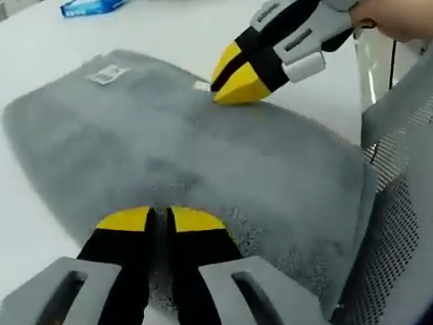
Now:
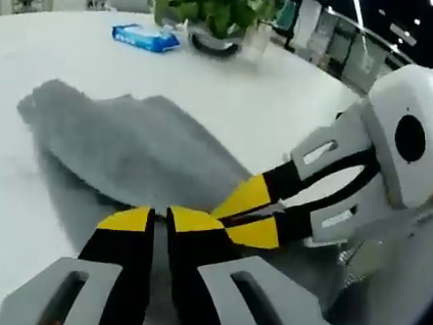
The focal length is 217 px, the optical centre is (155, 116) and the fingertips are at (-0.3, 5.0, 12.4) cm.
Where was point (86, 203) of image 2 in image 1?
[77, 192]
